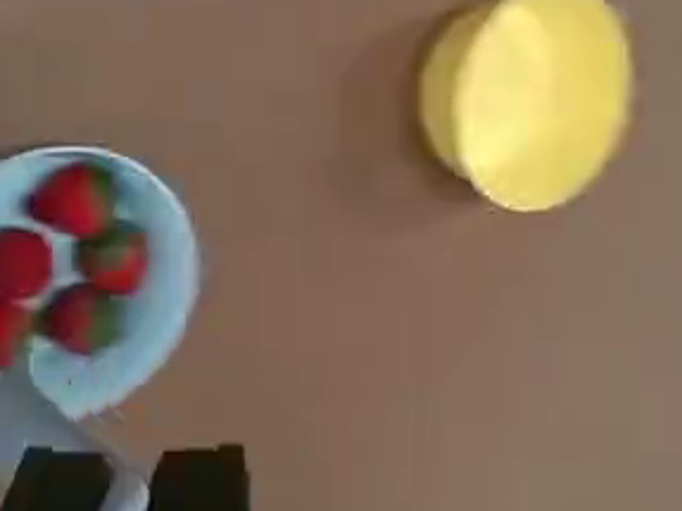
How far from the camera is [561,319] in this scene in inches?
24.42

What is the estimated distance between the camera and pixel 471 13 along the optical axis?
1.578 feet

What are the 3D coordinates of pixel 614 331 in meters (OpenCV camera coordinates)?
(0.180, 0.050, 0.654)

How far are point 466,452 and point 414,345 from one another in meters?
0.10

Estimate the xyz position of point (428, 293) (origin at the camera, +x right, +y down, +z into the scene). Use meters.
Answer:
(0.049, 0.021, 0.548)

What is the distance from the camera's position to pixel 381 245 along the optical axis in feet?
1.70

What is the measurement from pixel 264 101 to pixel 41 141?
0.375 ft

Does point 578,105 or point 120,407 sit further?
point 578,105

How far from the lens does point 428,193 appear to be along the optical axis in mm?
527

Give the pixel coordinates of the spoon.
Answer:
(46, 431)

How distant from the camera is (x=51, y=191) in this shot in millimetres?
372

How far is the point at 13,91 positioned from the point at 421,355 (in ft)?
0.95

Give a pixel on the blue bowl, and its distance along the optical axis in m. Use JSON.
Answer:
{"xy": [55, 281], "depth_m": 0.398}

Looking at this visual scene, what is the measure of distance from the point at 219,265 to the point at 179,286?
6.3 cm

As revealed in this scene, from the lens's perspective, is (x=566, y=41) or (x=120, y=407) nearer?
(x=120, y=407)

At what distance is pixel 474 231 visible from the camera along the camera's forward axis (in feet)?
1.82

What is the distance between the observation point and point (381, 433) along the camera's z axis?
1.828 feet

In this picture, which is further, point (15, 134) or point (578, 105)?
point (578, 105)

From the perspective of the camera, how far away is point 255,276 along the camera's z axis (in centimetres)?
47.5
